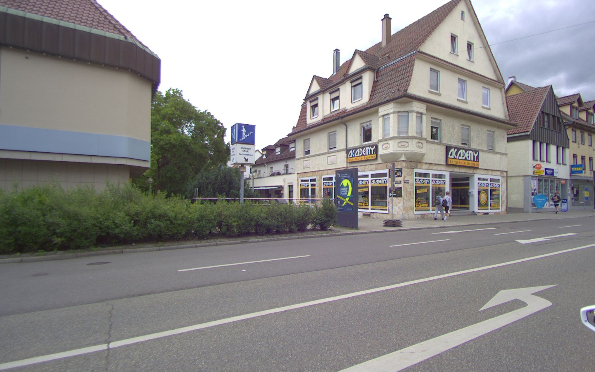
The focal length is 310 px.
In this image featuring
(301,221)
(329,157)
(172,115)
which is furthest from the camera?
(172,115)

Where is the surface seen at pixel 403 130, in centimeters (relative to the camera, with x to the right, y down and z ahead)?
(641, -338, 1879)

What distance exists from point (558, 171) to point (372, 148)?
23735 millimetres

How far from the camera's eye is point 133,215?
28.7 feet

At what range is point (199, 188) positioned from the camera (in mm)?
15230

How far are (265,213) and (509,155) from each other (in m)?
27.4

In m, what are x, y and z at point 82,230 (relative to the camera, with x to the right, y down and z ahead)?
(-5.58, 1.05, 7.83)

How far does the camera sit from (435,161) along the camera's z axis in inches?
799

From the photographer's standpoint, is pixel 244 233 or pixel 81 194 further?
pixel 244 233

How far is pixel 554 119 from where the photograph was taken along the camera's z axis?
1210 inches

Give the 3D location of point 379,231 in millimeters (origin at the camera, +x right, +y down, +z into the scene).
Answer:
(3317, 1731, 12767)

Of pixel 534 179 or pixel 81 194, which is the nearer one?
pixel 81 194

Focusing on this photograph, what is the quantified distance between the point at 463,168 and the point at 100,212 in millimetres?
22135

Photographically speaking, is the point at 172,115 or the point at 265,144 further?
the point at 265,144

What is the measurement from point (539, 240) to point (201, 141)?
30734mm

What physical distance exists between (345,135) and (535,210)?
17.6 m

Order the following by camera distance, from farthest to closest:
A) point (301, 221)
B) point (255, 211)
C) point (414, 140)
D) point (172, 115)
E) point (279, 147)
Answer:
1. point (279, 147)
2. point (172, 115)
3. point (414, 140)
4. point (301, 221)
5. point (255, 211)

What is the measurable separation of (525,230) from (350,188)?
7221 mm

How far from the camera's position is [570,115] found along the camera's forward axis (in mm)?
33629

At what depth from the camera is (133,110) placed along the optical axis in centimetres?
1434

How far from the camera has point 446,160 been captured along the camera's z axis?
20789 mm

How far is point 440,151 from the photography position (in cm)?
2063

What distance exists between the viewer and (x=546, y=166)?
95.4 ft
